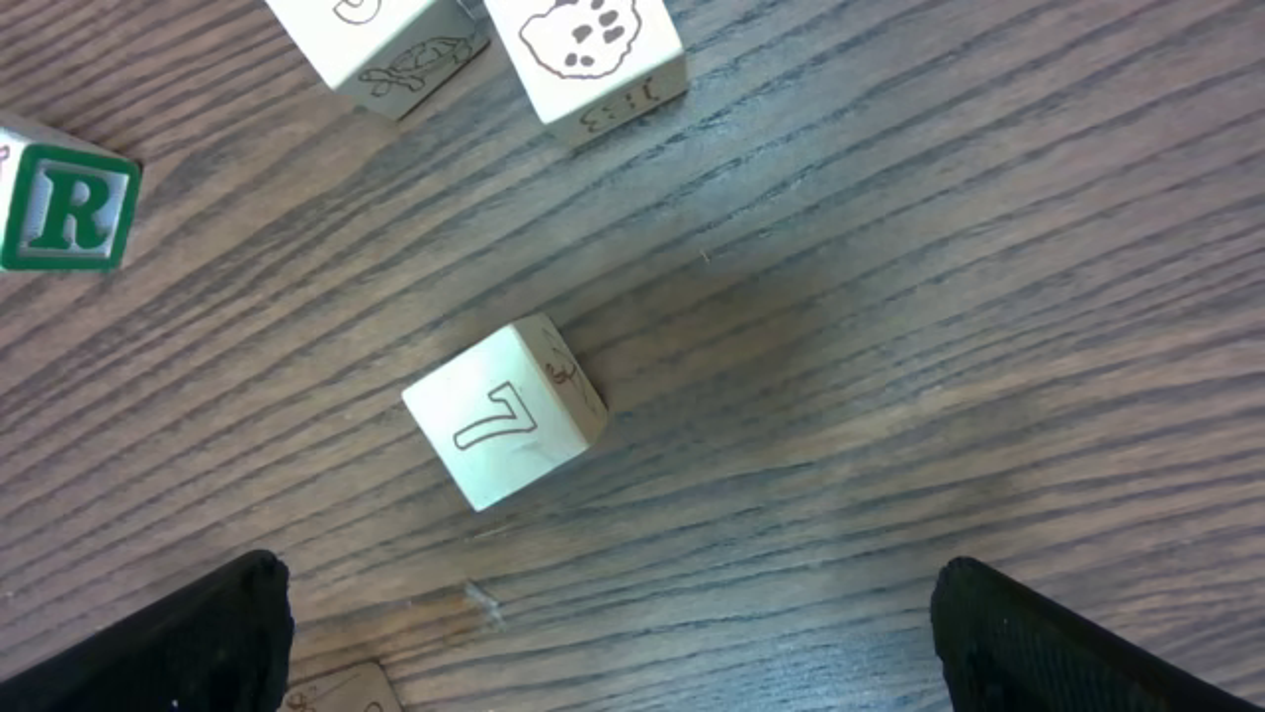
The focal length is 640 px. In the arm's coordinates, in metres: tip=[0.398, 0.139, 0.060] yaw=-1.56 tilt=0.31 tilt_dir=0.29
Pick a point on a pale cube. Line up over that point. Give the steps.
Pale cube: at (384, 48)
Going straight down, the gripper lands at: (650, 459)
Gap right in the image ≈ -0.052 m
Gap up in the image ≈ 0.090 m
Image right, in the arm's axes = (cos(yaw), sin(yaw)) = (cos(-1.56), sin(-1.56)) = (0.011, -1.000)
Image up, in the arm's axes = (-sin(yaw), cos(yaw)) = (1.000, 0.011)
Move = gap right × image right + gap up × image up = -0.052 × (0.011, -1.000) + 0.090 × (1.000, 0.011) = (0.089, 0.053) m
Target = tip + move = (0.398, 0.139) + (0.089, 0.053) = (0.487, 0.192) m
Distance to move = √(0.089² + 0.053²) = 0.104 m
Lined up before moving (within 0.02 m)? 0.104 ≥ 0.02, so no
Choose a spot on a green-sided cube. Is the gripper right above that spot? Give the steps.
Green-sided cube: at (68, 184)
Going straight down, the gripper lands at: (650, 459)
Gap right in the image ≈ -0.135 m
Gap up in the image ≈ 0.066 m
Image right, in the arm's axes = (cos(yaw), sin(yaw)) = (cos(-1.56), sin(-1.56)) = (0.011, -1.000)
Image up, in the arm's axes = (-sin(yaw), cos(yaw)) = (1.000, 0.011)
Move = gap right × image right + gap up × image up = -0.135 × (0.011, -1.000) + 0.066 × (1.000, 0.011) = (0.065, 0.136) m
Target = tip + move = (0.398, 0.139) + (0.065, 0.136) = (0.463, 0.275) m
Distance to move = √(0.065² + 0.136²) = 0.151 m
Lined up (within 0.02 m)? 0.151 ≥ 0.02, so no
